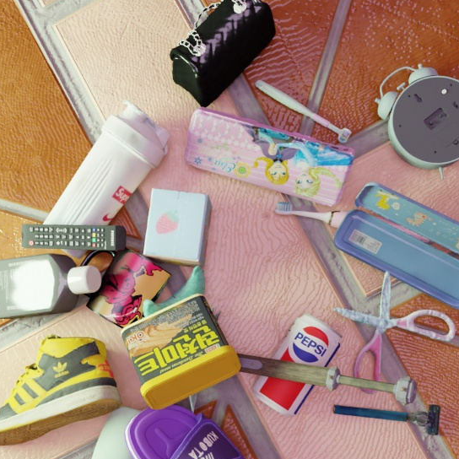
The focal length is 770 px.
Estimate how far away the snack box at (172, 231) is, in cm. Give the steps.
Edges: (182, 191), (172, 263)
Actual size ≈ 10.0 cm
Apparent size = √((182 - 172)² + (263 - 191)²) = 73 px
Distance = focal length · actual size / apparent size = 770 · 10.0 / 73 = 105.5 cm
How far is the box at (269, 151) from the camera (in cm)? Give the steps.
Edges: (187, 134), (346, 178)
Actual size ≈ 23.3 cm
Apparent size = √((346 - 187)² + (178 - 134)²) = 165 px
Distance = focal length · actual size / apparent size = 770 · 23.3 / 165 = 108.7 cm
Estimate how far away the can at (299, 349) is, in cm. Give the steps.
Edges: (325, 323), (270, 407)
Actual size ≈ 13.7 cm
Apparent size = √((325 - 270)² + (407 - 323)²) = 100 px
Distance = focal length · actual size / apparent size = 770 · 13.7 / 100 = 105.5 cm
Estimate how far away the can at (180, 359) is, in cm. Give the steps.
Edges: (140, 393), (234, 349)
Actual size ≈ 13.7 cm
Apparent size = √((234 - 140)² + (393 - 349)²) = 104 px
Distance = focal length · actual size / apparent size = 770 · 13.7 / 104 = 101.4 cm
